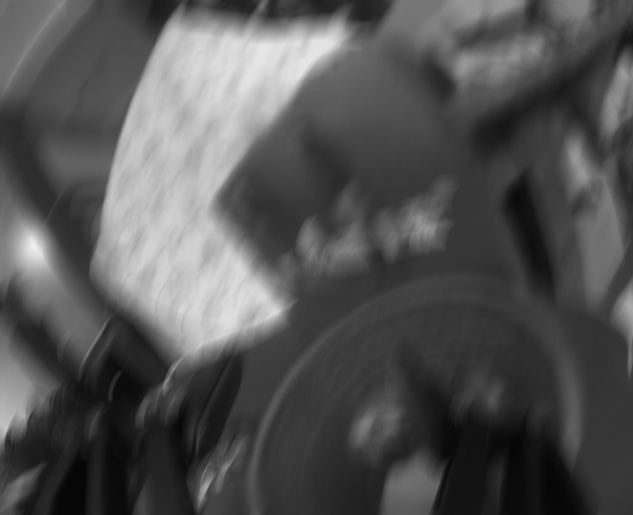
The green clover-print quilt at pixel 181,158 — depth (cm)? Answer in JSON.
{"result_cm": 102.7}
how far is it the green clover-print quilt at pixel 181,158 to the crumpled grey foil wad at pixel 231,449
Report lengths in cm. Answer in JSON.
{"result_cm": 107.3}
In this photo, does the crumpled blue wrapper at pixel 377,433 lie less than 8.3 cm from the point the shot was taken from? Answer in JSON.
{"result": false}
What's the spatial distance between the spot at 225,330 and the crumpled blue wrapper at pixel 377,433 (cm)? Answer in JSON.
{"result_cm": 89.5}
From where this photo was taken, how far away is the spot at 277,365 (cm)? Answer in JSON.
{"result_cm": 61.1}
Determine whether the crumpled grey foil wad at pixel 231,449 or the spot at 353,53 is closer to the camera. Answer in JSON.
{"result": "spot at 353,53"}
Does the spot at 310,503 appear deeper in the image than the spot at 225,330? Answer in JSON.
{"result": false}
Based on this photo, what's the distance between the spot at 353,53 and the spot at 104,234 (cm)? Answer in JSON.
{"result_cm": 143.8}
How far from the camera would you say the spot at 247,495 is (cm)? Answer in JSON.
{"result_cm": 30.6}
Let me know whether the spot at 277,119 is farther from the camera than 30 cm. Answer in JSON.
{"result": false}
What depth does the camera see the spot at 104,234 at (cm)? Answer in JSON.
{"result_cm": 111.0}
